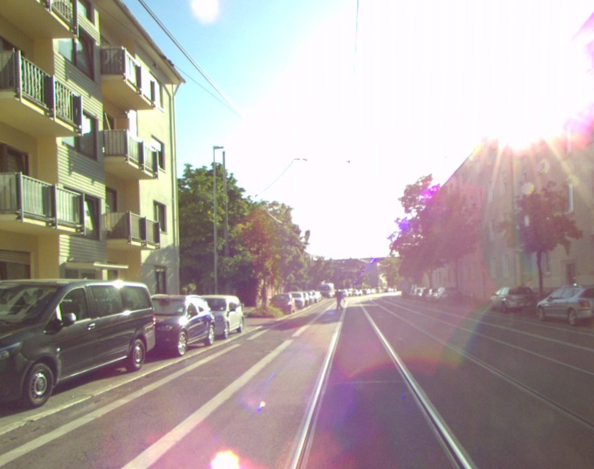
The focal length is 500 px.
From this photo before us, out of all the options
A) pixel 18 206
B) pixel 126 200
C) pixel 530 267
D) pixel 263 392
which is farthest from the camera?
pixel 530 267

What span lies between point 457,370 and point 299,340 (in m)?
7.84

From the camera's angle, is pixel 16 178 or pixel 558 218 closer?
pixel 16 178

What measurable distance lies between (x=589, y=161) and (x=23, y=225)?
23.6 metres

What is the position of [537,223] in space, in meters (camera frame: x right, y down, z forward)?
(10.92, -0.49, 21.64)

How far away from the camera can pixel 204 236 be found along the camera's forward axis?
106 ft

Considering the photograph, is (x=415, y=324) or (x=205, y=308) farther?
(x=415, y=324)

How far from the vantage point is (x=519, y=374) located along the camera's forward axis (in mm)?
8550

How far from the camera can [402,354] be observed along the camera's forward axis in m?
11.9

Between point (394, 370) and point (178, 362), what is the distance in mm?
5653

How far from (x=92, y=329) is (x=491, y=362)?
7.82m

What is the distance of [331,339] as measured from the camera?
52.5ft

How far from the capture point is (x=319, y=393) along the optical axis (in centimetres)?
792

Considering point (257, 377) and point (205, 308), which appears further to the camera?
point (205, 308)

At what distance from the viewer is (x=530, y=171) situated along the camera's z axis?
1246 inches

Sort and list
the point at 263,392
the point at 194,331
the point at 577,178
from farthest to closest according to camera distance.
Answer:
the point at 577,178, the point at 194,331, the point at 263,392

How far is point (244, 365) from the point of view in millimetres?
11585

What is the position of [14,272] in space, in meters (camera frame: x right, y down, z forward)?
(-7.67, 1.14, 14.65)

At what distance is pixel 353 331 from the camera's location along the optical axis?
18.4 meters

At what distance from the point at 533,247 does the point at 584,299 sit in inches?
235

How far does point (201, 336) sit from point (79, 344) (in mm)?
5849

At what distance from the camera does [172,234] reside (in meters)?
23.8

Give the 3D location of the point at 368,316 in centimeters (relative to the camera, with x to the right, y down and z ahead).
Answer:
(429, 479, 2840)
